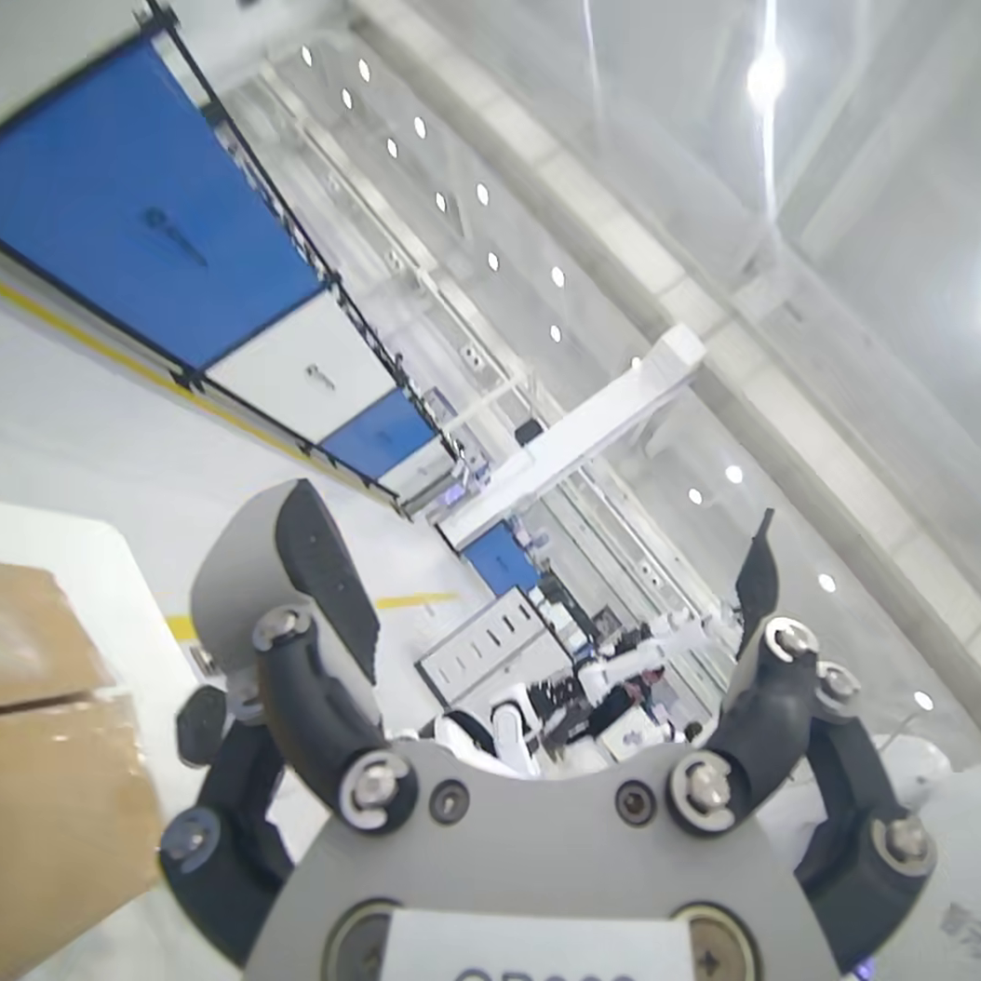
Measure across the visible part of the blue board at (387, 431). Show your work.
True span ≈ 91.9 cm
Edge pixels: (345, 464), (416, 410)
Span in pixels = √((416 - 345)² + (464 - 410)²) = 89 px
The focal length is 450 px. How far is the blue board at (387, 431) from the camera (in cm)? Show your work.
Depth = focal length · true span / span in pixels = 450 · 91.9 / 89 = 464.7 cm
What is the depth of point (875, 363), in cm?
425.7
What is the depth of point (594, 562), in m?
7.609
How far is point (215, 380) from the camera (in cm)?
277.7
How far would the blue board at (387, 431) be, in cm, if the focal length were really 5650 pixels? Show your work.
Depth = focal length · true span / span in pixels = 5650 · 91.9 / 89 = 5834.1 cm
